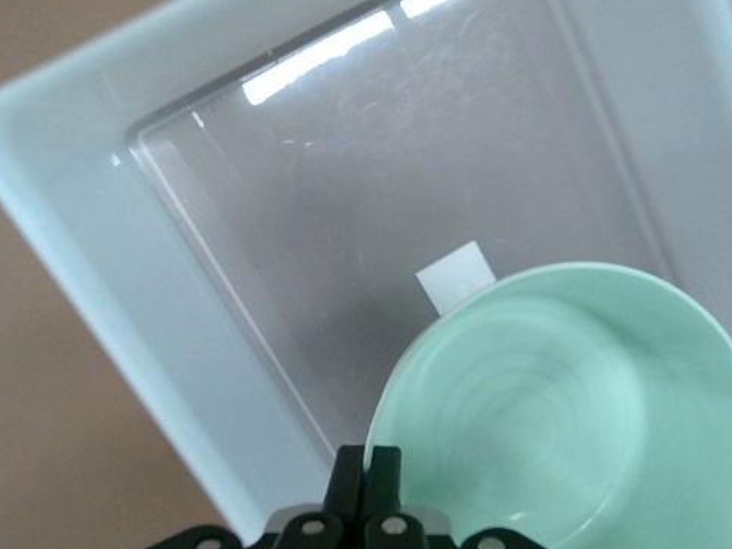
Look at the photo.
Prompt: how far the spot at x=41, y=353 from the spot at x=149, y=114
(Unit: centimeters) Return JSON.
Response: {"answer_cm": 13.6}

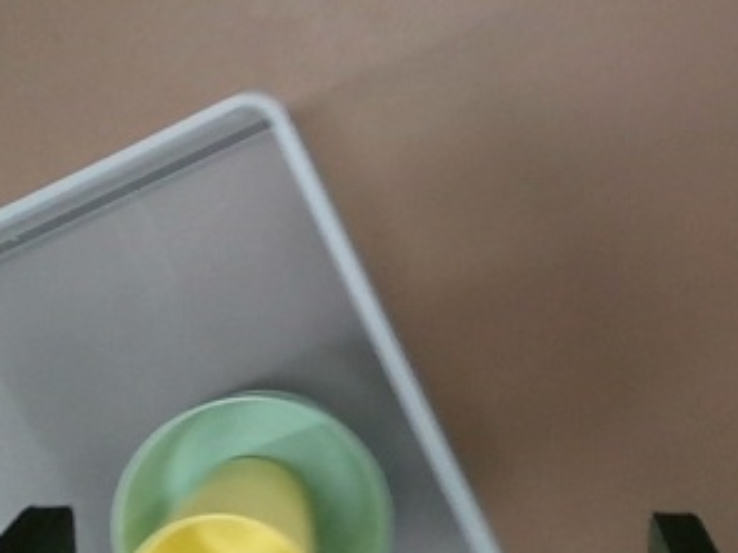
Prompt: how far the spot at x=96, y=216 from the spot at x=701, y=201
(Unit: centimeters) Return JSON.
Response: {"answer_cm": 29.1}

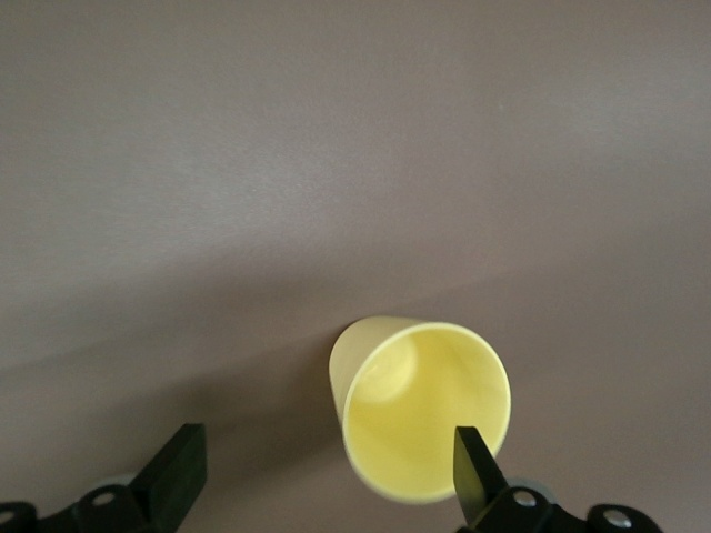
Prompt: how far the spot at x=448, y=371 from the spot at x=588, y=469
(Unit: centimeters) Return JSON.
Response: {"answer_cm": 16.7}

